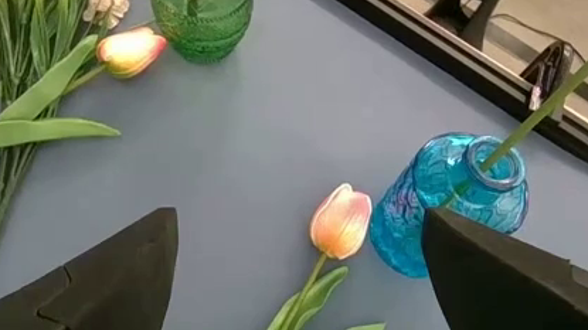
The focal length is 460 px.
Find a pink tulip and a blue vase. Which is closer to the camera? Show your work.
Pink tulip: at (339, 221), depth ≈ 28.2 cm
Blue vase: at (437, 176), depth ≈ 23.7 cm
Depths: 23.7 < 28.2
Closer: blue vase
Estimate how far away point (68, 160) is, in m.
0.314
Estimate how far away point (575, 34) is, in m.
1.620
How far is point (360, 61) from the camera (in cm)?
37.6
